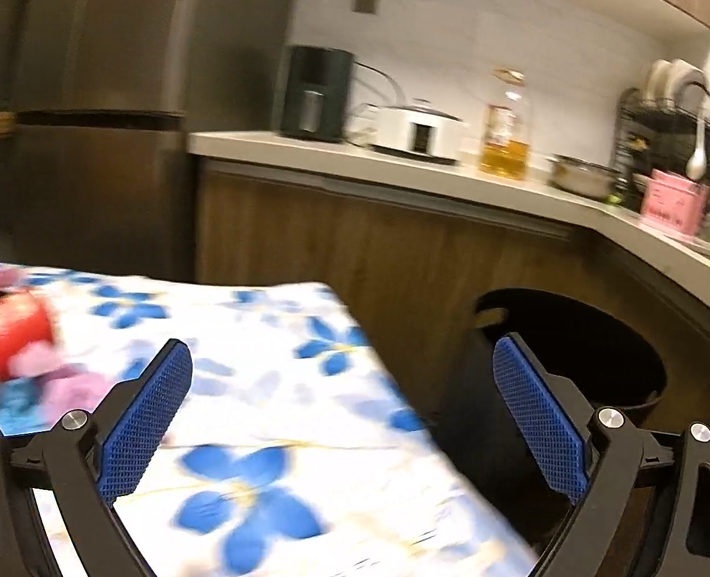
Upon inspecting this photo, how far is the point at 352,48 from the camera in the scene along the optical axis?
1.14m

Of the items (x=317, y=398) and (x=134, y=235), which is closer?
(x=317, y=398)

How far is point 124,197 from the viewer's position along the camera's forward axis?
75.4 centimetres

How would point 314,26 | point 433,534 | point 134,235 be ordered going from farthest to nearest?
point 314,26 → point 134,235 → point 433,534

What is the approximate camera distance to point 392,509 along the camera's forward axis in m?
0.22

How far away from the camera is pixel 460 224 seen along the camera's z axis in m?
0.80

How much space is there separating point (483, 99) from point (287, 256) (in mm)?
888

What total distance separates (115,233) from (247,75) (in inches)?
23.85

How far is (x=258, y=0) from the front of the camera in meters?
0.85

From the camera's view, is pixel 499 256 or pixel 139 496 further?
pixel 499 256

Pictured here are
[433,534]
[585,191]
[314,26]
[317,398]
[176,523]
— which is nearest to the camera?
[176,523]

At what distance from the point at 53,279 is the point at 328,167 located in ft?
1.94

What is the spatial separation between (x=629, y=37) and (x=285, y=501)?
1.72 metres

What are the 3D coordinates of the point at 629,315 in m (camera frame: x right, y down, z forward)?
(0.516, 0.070, 0.572)

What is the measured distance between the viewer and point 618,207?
3.276 ft

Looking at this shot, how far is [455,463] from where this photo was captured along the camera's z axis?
316 mm

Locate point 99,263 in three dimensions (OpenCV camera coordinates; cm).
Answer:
(-68.1, -4.5, 83.9)

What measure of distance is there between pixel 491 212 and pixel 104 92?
954 millimetres

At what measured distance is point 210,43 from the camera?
2.377 ft

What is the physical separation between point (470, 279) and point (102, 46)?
105.8cm

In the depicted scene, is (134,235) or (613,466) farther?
(134,235)

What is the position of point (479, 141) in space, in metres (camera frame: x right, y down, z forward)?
(0.445, -0.508, 1.204)

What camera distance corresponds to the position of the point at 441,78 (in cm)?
114.2
